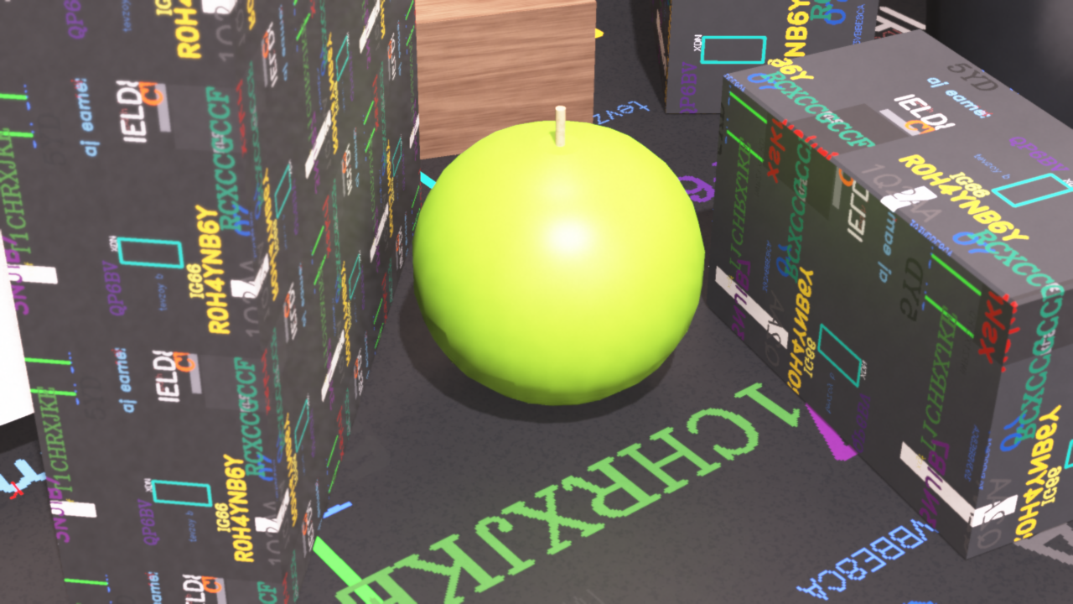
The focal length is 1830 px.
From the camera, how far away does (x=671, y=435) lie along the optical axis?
475 millimetres

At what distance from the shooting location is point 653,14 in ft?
2.203

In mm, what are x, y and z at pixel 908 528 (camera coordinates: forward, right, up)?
(446, 91, -55)

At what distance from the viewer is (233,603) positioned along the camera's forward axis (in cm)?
41.1

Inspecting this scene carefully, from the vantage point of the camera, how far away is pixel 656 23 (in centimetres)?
65.6

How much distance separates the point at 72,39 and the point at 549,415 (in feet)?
0.620

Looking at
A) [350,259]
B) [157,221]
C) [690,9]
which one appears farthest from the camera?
[690,9]

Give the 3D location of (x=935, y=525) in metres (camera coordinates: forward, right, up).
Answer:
(0.445, 0.097, -0.054)

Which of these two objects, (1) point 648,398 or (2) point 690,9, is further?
(2) point 690,9

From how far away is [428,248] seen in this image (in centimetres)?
45.9

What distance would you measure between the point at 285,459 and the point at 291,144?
0.069 metres

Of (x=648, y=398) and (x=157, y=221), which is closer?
(x=157, y=221)

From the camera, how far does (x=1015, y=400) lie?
412mm

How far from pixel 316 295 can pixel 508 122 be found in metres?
0.189

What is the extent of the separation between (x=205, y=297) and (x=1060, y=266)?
0.188 meters

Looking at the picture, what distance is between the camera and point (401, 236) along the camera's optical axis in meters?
0.532

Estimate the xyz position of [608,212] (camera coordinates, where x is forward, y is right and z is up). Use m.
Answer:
(0.445, 0.017, 0.022)

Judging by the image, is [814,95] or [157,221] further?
[814,95]

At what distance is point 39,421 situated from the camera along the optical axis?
38.7 centimetres

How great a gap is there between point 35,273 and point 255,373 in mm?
48

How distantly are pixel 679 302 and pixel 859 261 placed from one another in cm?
4.6

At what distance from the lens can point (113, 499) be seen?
0.397 meters

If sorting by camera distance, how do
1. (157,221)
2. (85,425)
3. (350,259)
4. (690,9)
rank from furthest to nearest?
(690,9), (350,259), (85,425), (157,221)
